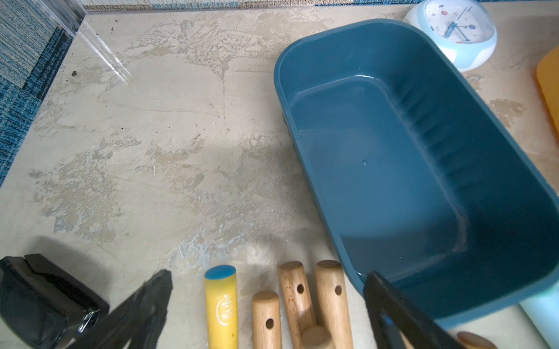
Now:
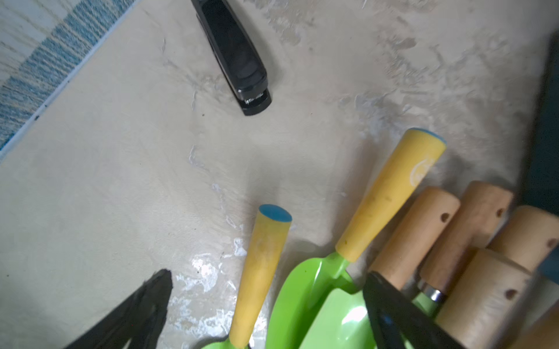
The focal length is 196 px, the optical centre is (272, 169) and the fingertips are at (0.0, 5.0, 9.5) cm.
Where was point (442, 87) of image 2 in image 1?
[238, 193]
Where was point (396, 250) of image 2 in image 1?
out of view
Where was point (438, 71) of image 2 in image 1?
[229, 185]
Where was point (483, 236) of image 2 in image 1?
[302, 315]
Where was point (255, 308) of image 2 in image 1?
out of view
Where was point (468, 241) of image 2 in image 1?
[297, 329]
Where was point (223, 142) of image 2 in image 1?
out of view
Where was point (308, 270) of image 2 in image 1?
out of view
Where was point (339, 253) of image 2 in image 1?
out of view
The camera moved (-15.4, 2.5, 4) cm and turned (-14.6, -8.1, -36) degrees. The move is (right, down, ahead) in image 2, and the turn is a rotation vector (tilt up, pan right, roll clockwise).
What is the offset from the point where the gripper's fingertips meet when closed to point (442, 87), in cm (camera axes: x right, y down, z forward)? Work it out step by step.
Match in image 1: (238, 193)
Lens distortion: small
With the camera's turn undone = (238, 193) rotated by (14.6, 8.1, 36) degrees = (272, 130)
Parallax in x = 272 - 442 = -170 px
Pixels from centre = 272 - 272 = 0 px
Depth = (focal length * move right - pixels from centre * move ahead) / parallax = (196 * (-15.4) - 0 * 4) / (-170) = (-3018.4 - 0) / (-170) = -3018.4 / (-170) = 17.8 cm
Right of the camera ~ 15.6 cm
Down from the camera ~ -7.0 cm
From the fingertips = (right, down, depth) - fingertips = (15.6, -7.0, 17.8) - (0.0, 5.0, 9.5) = (15.6, -12.0, 8.3) cm
Between the fingers? no
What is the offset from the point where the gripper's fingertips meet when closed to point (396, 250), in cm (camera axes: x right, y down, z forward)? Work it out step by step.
Match in image 1: out of view, so can't triangulate
Estimated depth ~ 14.3 cm
Right of the camera ~ 9.1 cm
Down from the camera ~ 5.5 cm
From the fingertips = (right, down, depth) - fingertips = (9.1, 5.5, 14.3) - (0.0, 5.0, 9.5) = (9.1, 0.5, 4.8) cm
Between the fingers? no
